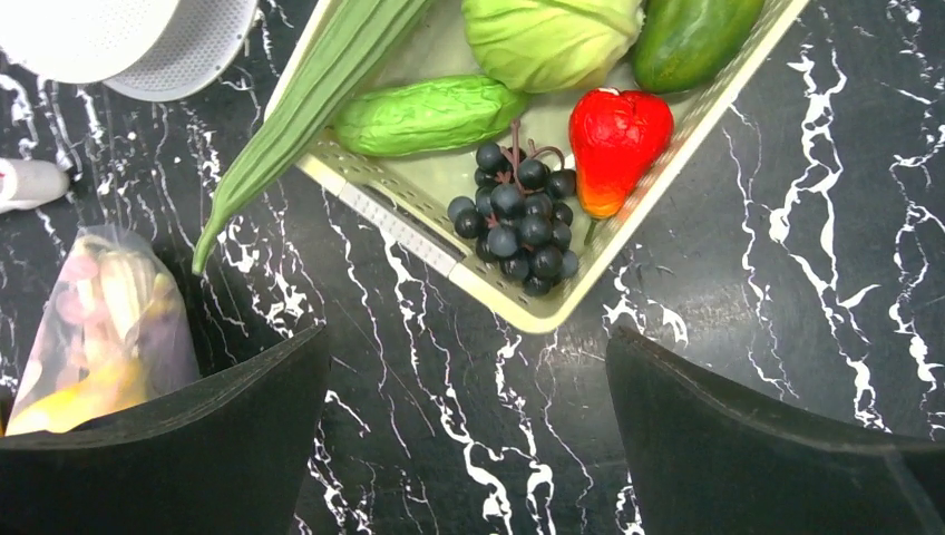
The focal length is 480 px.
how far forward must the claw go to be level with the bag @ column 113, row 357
Something like 8.7 cm.
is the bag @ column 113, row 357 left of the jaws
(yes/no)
yes
